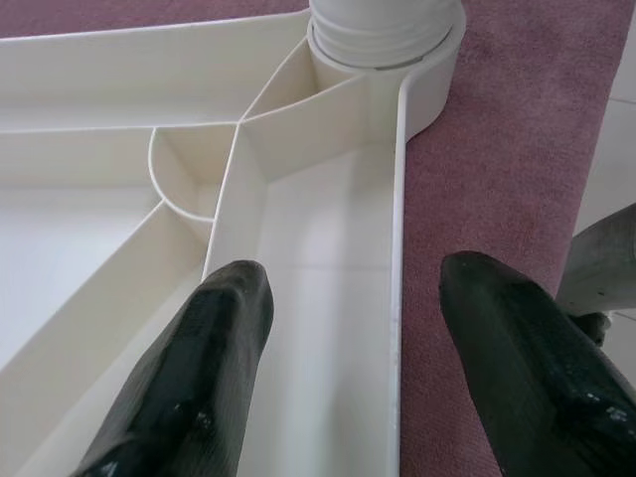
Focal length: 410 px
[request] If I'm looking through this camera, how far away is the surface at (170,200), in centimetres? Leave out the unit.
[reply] 17.6
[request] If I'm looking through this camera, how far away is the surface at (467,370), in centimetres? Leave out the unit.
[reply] 8.6
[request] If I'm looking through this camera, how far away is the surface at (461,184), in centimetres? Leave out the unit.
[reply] 16.4
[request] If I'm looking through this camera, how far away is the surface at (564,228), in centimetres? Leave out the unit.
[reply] 14.8
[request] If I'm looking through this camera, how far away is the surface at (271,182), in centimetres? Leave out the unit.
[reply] 17.9
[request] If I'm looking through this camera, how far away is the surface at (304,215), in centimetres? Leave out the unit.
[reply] 17.0
